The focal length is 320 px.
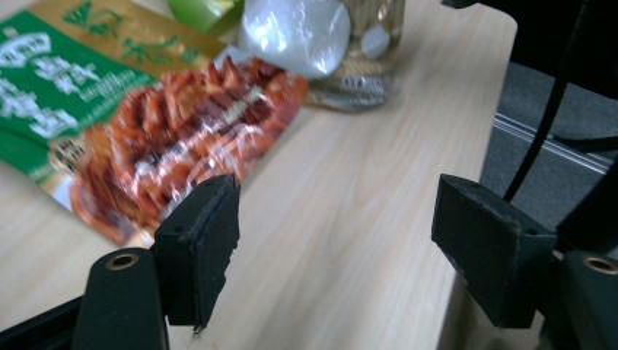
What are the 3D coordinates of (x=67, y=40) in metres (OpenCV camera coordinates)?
(-0.186, -0.104, 0.241)

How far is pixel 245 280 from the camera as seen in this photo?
0.170 meters

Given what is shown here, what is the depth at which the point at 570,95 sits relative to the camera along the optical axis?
4.353ft

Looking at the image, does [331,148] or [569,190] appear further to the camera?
[569,190]

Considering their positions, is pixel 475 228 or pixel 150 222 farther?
pixel 150 222

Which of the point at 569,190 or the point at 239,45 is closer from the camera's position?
the point at 239,45

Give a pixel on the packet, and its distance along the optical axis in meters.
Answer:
(110, 124), 0.200 meters

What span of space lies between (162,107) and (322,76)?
0.115 meters

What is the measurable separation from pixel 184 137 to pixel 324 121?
10.2cm

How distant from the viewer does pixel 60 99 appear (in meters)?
0.206

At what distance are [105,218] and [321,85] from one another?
16.8cm

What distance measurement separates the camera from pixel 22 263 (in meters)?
0.162

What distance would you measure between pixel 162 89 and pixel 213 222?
0.178m

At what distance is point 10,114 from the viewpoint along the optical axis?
0.640 ft

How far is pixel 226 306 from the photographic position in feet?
0.531

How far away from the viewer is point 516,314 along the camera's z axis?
7.2 cm

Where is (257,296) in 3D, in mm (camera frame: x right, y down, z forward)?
(-27, 64, 167)

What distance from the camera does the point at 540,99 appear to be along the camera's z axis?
1287mm
